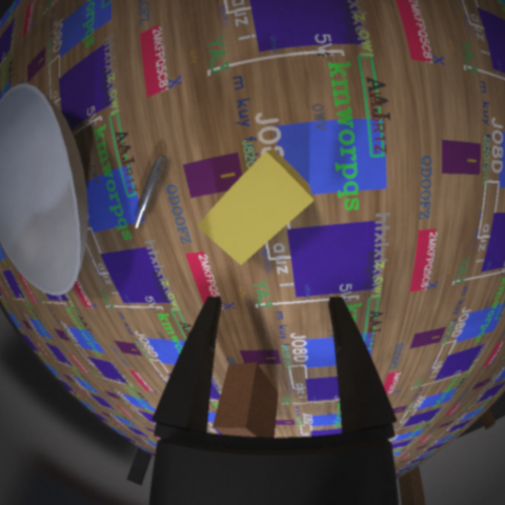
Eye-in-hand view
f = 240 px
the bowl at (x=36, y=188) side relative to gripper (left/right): Left.
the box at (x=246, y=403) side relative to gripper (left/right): Left.
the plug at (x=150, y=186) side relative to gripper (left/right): Left.
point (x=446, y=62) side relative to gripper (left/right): Right.
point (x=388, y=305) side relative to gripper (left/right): Right.
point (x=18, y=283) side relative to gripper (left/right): Left.
